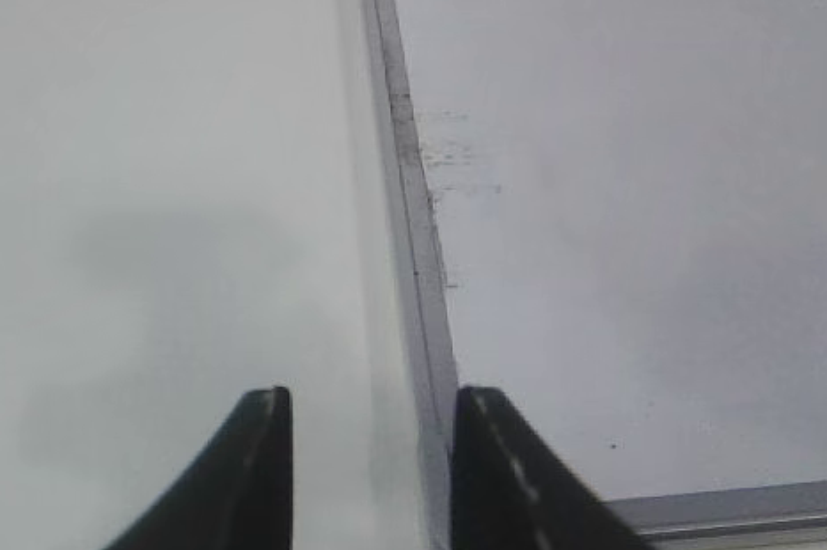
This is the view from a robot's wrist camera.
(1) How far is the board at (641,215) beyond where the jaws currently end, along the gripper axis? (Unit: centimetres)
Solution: Approx. 25.7 centimetres.
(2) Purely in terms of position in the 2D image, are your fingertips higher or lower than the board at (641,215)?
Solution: Lower.
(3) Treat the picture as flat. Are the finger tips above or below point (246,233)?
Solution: Below.
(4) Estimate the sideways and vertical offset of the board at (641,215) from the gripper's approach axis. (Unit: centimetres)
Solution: Right: 12.0 centimetres and down: 6.2 centimetres.
